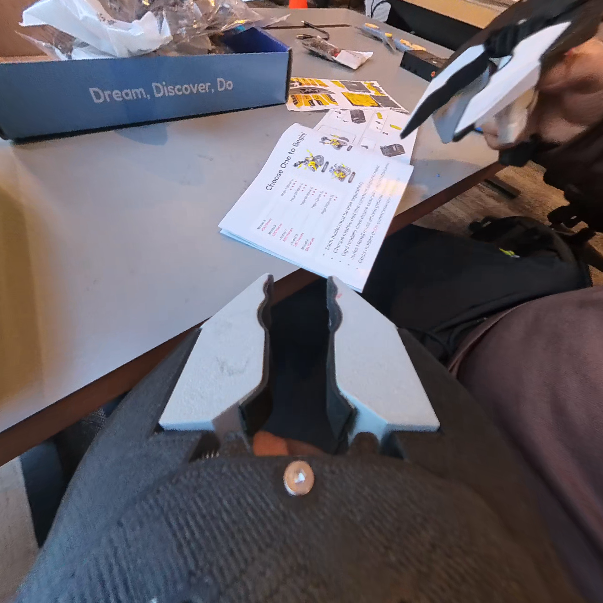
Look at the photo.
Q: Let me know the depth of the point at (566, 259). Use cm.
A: approx. 65 cm
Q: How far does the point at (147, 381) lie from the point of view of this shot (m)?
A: approx. 0.07 m
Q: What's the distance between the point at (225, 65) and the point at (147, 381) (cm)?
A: approx. 37 cm
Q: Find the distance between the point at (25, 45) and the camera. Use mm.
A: approx. 324 mm
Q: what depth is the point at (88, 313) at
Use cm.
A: approx. 16 cm
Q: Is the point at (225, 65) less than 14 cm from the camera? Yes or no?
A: no
